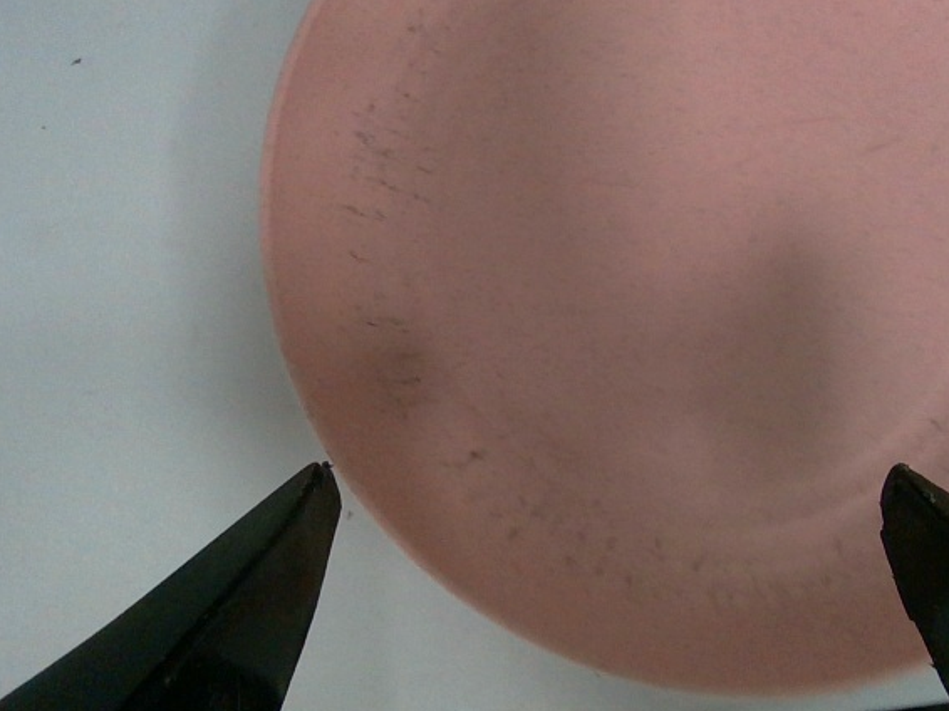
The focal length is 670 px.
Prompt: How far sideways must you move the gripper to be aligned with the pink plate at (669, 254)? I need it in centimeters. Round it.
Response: About 3 centimeters to the right, I think.

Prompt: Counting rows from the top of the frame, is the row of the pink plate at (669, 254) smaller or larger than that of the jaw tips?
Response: The row number is smaller for the pink plate at (669, 254).

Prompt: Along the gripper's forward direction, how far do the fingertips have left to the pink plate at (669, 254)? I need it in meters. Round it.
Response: 0.09 meters forward.

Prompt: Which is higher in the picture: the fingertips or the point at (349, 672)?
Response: In the picture, the fingertips appear higher than the point at (349, 672).

